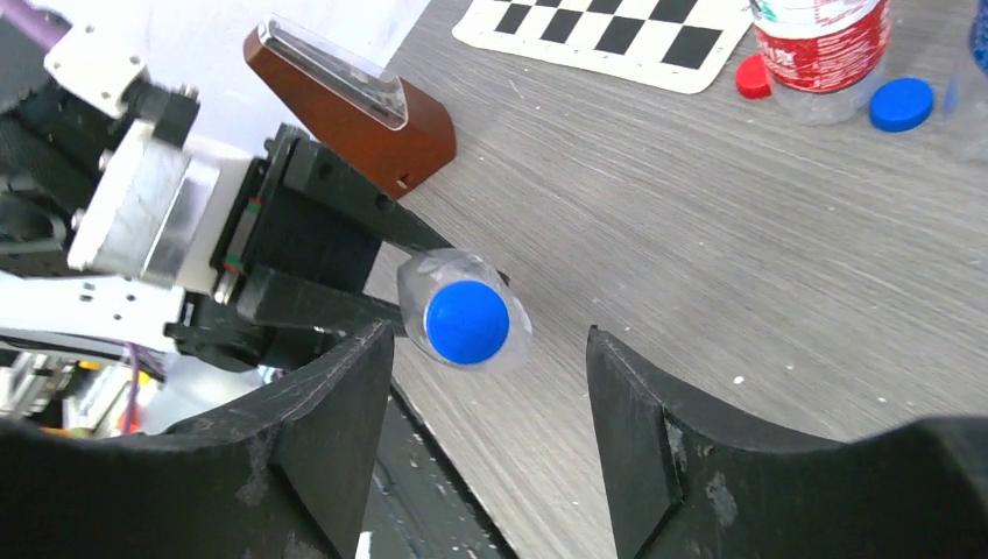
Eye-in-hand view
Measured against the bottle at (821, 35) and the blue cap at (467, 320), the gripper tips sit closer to the blue cap.
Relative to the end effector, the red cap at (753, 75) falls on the right.
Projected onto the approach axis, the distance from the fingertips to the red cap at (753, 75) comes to 254 millimetres.
